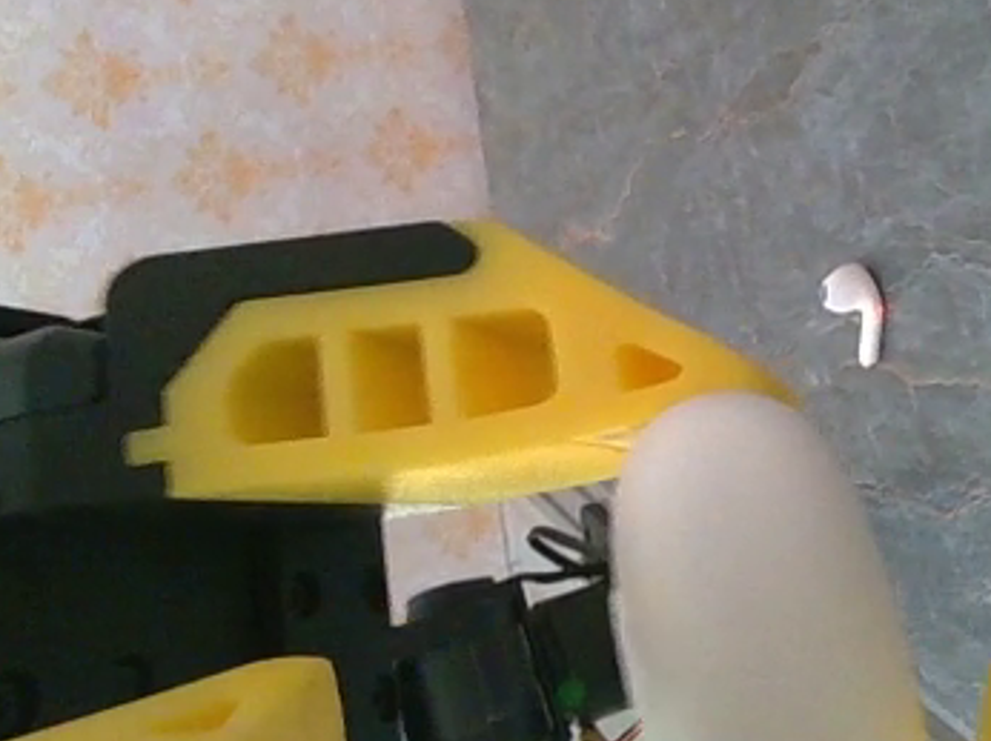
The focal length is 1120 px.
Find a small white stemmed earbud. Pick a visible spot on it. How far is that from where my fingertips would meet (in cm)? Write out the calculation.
Where the fingertips would meet: pixel (660, 709), depth ≈ 9.3 cm
Small white stemmed earbud: pixel (852, 290), depth ≈ 34.7 cm
Forward = object depth - fingertip depth = 34.7 - 9.3 = 25.4 cm
Right of the fingertips ≈ 6.0 cm
Down from the fingertips ≈ -3.5 cm
Straight-line distance = √(forward² + right² + down²) = √(25.4² + 6.0² + (-3.5)²) = 26.3 cm
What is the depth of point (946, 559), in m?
0.341
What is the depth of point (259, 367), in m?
0.116
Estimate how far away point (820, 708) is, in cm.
8.4
